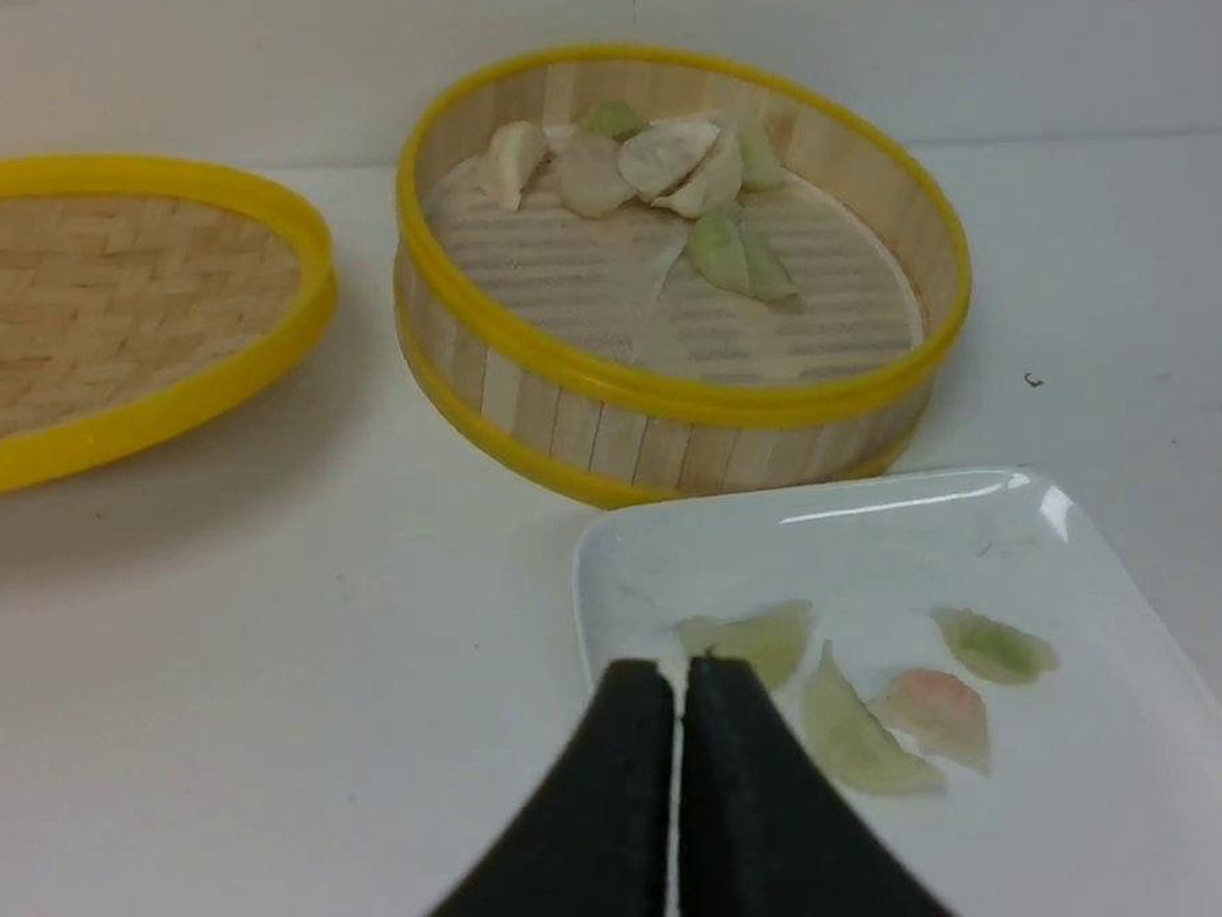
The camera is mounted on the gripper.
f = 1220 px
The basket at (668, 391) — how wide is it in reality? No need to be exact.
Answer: ~0.25 meters.
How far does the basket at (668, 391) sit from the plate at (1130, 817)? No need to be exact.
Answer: ~0.22 meters.
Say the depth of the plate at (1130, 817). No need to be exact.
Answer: ~0.43 meters.
